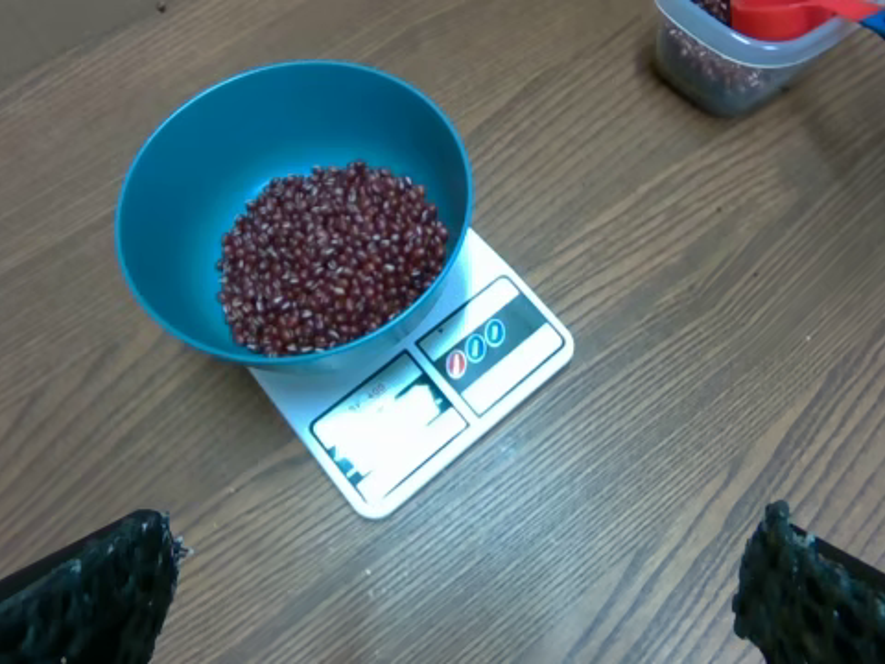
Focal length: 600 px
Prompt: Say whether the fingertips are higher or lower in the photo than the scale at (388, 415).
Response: Lower.

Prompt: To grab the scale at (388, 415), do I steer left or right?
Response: Left.

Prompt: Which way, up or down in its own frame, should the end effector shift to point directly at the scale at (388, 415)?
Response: Down.

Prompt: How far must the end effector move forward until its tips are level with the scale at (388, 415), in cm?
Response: 20.0 centimeters.

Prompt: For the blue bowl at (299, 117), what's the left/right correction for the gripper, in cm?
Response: Left: 9.6 centimeters.

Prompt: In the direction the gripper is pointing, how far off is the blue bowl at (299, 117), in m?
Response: 0.292 meters.

